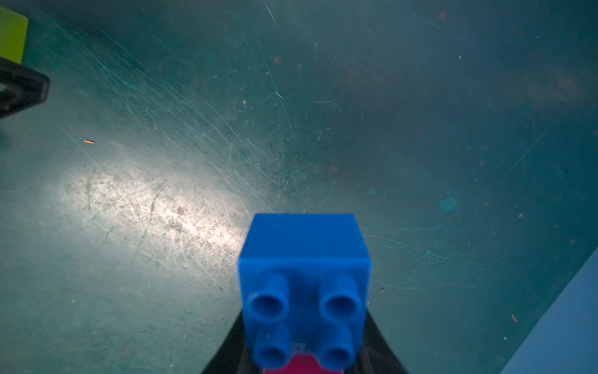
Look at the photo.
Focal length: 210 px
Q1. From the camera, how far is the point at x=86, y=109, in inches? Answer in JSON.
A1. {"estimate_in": 5.8}

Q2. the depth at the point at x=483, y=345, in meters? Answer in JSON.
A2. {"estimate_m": 0.281}

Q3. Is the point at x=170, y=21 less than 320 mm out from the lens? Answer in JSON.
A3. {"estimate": true}

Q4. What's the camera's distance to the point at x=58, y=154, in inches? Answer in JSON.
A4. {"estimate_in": 6.0}

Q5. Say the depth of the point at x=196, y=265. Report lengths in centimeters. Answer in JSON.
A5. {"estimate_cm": 18.8}

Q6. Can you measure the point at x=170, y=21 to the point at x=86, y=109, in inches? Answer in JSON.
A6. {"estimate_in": 3.3}

